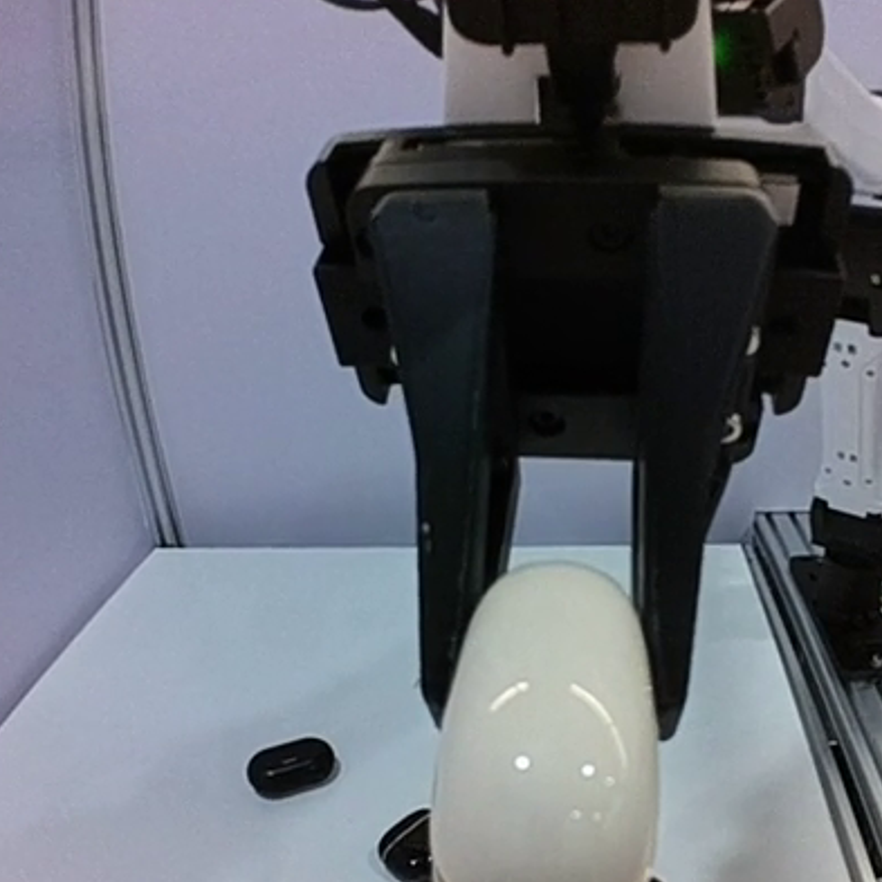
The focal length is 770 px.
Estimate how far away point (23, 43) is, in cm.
55.3
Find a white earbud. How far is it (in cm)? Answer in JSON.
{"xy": [548, 779], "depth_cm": 6.7}
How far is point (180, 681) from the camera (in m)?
0.64
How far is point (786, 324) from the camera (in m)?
0.15
